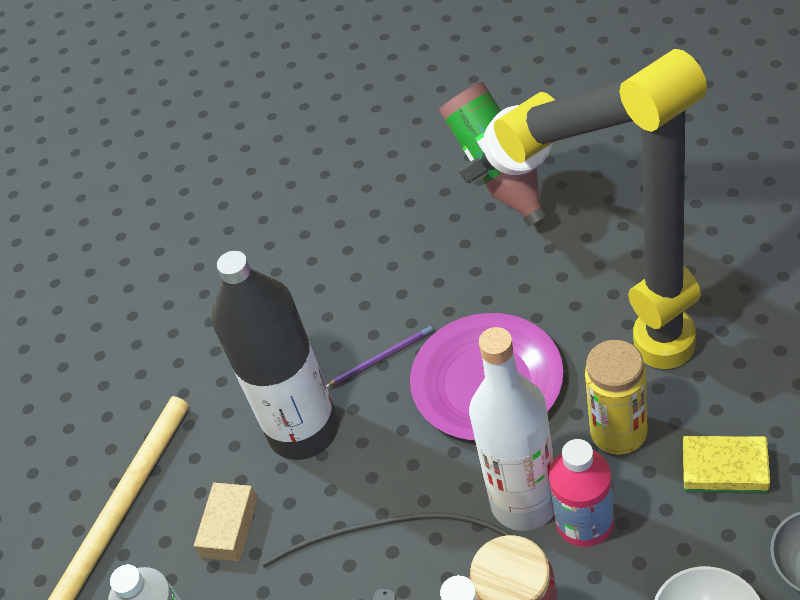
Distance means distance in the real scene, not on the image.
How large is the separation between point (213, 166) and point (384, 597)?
72.5 cm

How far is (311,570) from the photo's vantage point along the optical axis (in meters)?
1.366

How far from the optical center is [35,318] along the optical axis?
5.449 ft

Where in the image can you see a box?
(226, 522)

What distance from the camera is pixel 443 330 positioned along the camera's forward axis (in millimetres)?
1513

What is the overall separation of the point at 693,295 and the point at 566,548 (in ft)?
1.017

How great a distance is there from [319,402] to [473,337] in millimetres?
220

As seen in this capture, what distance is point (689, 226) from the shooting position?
1.571 metres

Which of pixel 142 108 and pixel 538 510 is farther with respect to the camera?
pixel 142 108

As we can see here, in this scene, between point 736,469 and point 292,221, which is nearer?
point 736,469

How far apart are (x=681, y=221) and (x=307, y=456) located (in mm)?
506

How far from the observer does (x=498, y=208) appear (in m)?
1.643

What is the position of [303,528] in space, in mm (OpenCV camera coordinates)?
(-108, 256, 1399)

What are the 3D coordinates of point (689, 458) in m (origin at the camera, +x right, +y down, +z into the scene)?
(0.312, 0.171, 1.344)

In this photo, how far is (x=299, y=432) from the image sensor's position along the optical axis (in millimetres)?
1411

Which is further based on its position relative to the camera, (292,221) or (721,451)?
(292,221)

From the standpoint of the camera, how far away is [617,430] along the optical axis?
134.4 cm

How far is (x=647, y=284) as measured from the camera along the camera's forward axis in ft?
4.478
